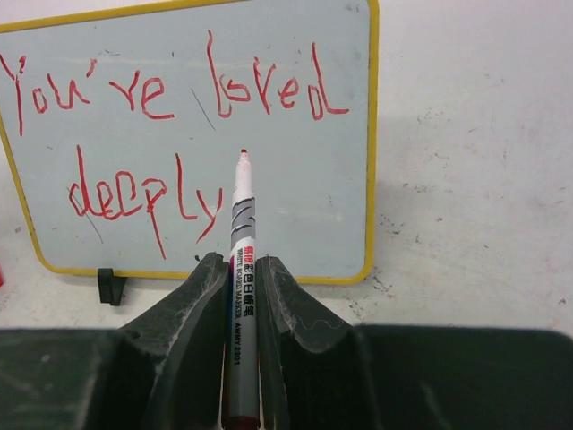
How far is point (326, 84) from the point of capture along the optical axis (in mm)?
261

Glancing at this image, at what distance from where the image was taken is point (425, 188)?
378 millimetres

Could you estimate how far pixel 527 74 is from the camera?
1.456ft

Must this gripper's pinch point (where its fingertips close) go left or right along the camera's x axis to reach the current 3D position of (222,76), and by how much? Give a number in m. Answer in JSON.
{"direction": "left", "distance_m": 0.027}

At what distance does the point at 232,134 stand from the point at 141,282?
0.562 feet

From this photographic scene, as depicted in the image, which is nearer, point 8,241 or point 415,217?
point 415,217

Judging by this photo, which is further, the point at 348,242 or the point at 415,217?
the point at 415,217

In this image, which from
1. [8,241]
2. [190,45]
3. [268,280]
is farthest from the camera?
[8,241]

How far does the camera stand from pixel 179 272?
0.327m

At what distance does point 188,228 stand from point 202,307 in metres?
0.232

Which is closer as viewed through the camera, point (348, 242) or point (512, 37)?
point (348, 242)

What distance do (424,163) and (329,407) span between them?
382mm

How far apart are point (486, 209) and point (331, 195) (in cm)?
16.2

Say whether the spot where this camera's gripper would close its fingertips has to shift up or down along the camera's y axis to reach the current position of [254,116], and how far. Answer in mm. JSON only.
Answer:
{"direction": "up", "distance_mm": 87}

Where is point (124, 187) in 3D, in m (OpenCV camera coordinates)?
(-0.132, -0.022, 0.304)

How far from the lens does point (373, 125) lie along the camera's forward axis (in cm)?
26.7

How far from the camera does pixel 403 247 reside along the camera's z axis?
1.142 ft

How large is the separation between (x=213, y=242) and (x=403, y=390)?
0.291 m

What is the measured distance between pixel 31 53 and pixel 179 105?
0.122m

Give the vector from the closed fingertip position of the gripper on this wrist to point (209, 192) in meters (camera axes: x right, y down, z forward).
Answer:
(-0.042, -0.036, 0.149)

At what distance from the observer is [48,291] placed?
35.7 centimetres

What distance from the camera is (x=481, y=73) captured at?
1.480 ft

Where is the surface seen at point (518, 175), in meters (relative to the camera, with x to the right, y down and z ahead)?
(0.212, -0.037, 0.376)

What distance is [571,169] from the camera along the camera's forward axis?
0.374 m

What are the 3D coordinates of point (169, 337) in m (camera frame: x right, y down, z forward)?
(-0.021, 0.022, 0.069)

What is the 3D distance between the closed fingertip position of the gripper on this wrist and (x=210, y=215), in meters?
0.162

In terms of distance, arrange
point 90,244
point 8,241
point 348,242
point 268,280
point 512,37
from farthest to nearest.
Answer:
point 512,37 → point 8,241 → point 90,244 → point 348,242 → point 268,280
